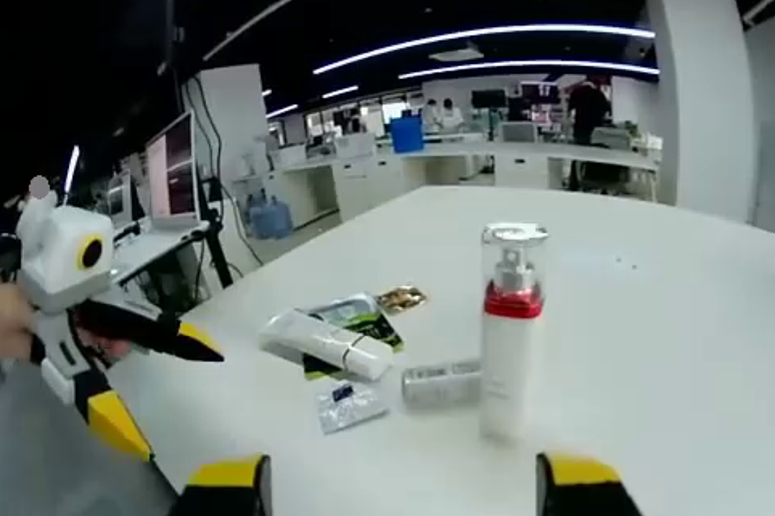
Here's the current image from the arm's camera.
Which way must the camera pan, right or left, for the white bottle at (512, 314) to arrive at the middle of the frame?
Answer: right
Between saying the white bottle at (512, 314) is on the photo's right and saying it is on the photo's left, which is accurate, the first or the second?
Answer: the first
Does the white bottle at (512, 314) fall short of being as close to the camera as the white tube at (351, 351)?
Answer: no
